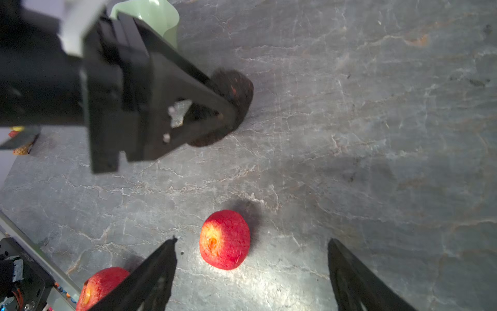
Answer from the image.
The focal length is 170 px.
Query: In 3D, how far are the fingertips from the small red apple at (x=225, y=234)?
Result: 76 mm
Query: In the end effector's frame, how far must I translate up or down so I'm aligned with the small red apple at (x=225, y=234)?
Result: down: 52 mm
